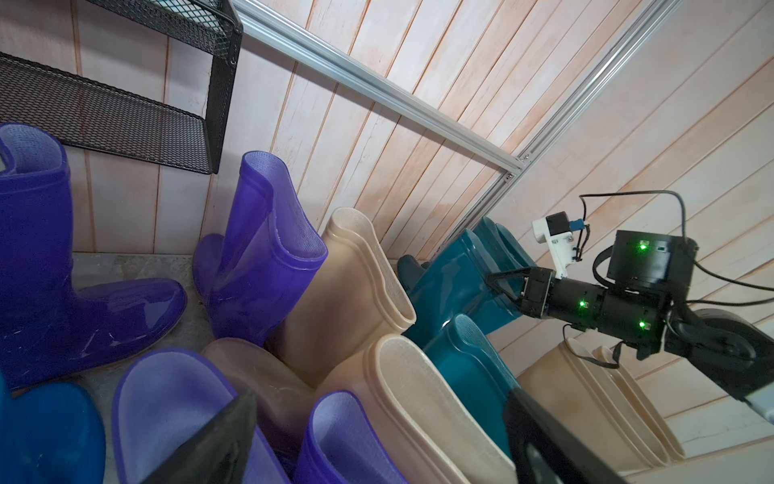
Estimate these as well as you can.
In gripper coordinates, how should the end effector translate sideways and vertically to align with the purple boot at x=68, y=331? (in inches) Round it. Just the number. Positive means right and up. -13, -4
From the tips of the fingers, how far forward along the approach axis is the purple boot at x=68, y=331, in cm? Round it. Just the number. 15
